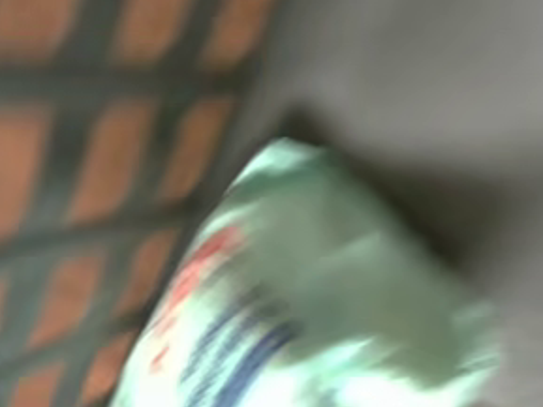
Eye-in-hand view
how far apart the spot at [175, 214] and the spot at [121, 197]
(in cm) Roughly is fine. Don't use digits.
two centimetres

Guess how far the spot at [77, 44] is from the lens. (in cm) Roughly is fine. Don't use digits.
ten centimetres

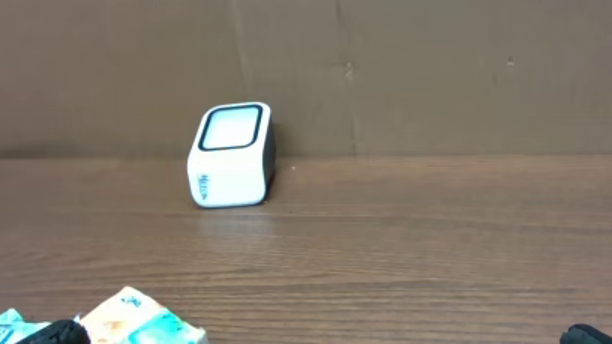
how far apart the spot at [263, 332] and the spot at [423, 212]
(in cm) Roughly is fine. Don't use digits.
twenty-two centimetres

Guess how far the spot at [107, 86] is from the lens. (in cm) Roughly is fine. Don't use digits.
seventy-six centimetres

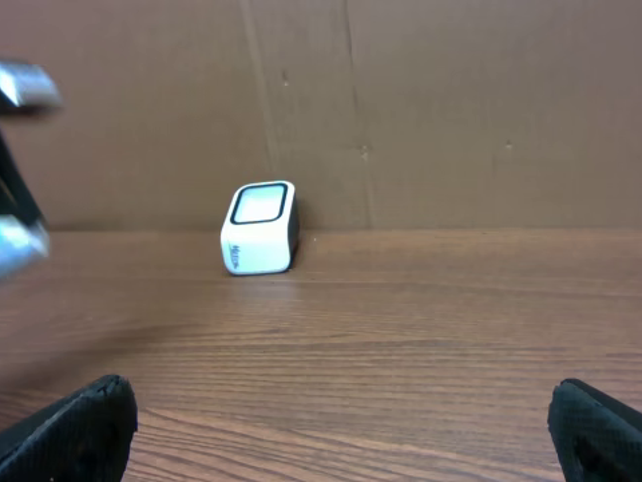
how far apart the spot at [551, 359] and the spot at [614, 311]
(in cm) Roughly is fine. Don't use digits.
ten centimetres

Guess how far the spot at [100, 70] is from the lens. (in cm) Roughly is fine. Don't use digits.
seventy-one centimetres

